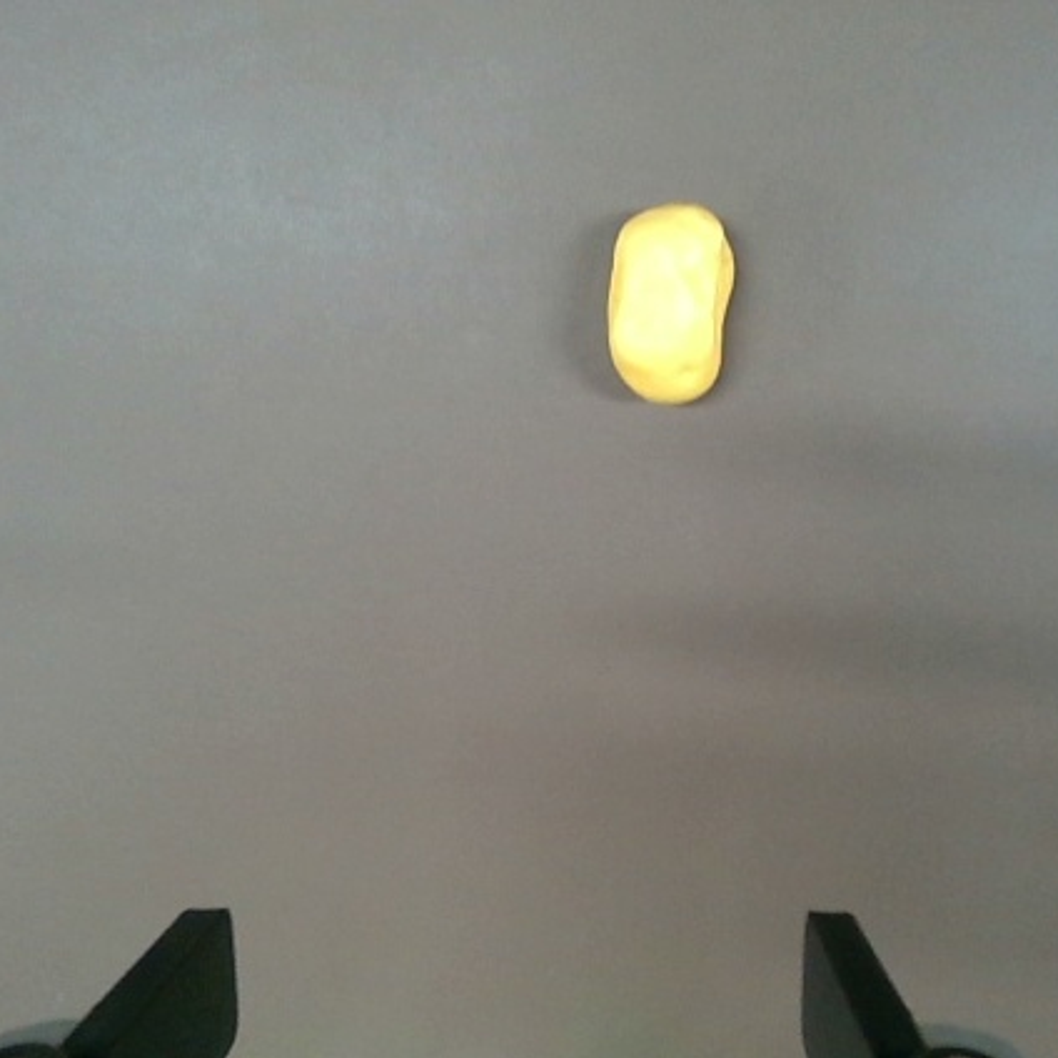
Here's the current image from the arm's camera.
**Question:** What is the longest dimension of the potato at pixel 667,303, in inches?
**Answer:** 3.6

**Question:** Grasp planning: width of the potato at pixel 667,303, in inches?
**Answer:** 2.2

**Question:** Can you tell how far the potato at pixel 667,303 is from the camera, in inches?
**Answer:** 17.3

